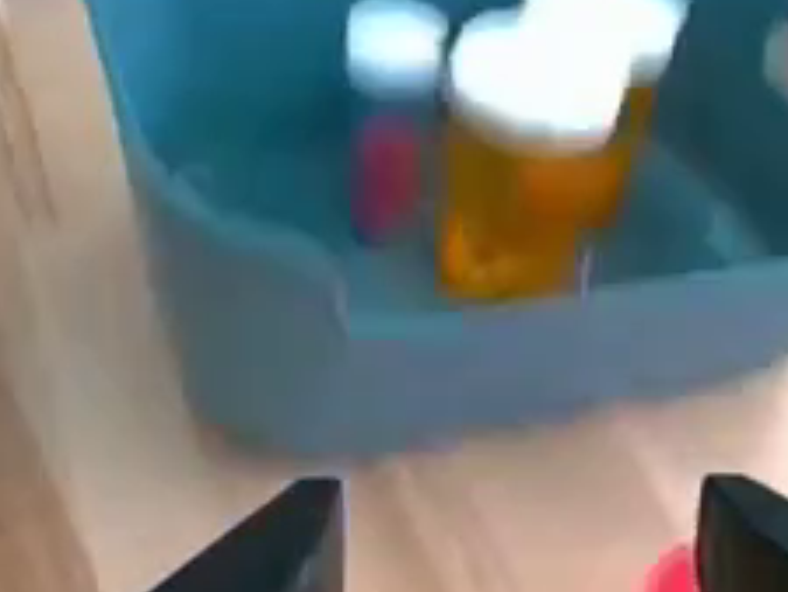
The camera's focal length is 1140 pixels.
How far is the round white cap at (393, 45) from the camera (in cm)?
31.2
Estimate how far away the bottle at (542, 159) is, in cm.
31.2
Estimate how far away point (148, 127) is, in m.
0.318
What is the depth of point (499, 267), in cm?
32.4
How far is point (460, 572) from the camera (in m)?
0.260
